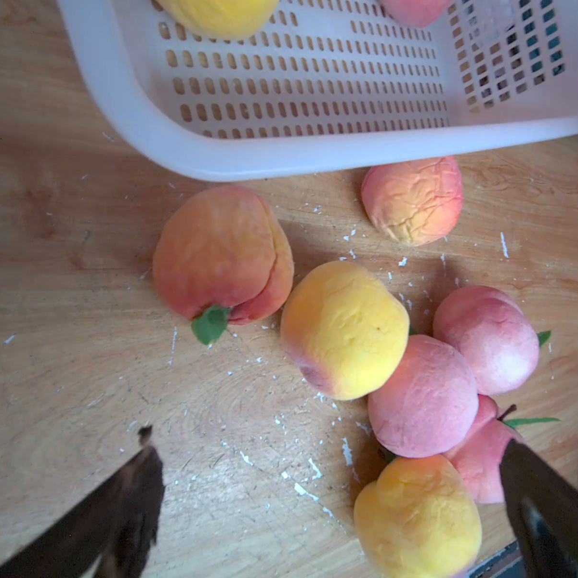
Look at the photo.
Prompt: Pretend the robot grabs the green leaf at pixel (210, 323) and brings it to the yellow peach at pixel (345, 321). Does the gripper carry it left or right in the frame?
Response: right

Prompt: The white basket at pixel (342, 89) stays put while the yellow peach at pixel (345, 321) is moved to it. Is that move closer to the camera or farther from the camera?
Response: farther

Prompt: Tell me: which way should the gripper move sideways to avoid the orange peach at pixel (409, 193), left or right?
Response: left

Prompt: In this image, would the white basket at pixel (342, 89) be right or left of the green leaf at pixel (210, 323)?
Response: right

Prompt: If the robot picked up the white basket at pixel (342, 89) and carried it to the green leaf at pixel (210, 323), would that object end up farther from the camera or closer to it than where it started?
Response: closer

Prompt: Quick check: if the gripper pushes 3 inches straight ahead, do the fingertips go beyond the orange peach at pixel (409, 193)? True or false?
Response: false

